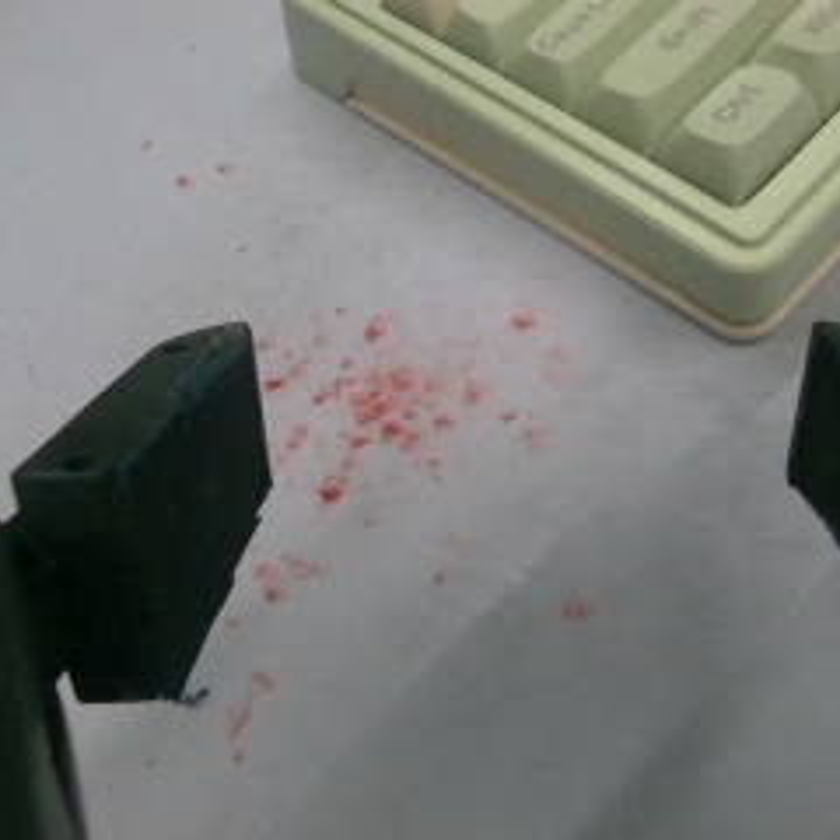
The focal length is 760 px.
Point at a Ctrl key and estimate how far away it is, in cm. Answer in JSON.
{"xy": [764, 113], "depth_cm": 12.2}
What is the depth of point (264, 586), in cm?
14.1
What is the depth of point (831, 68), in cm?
12.5
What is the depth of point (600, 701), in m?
0.117
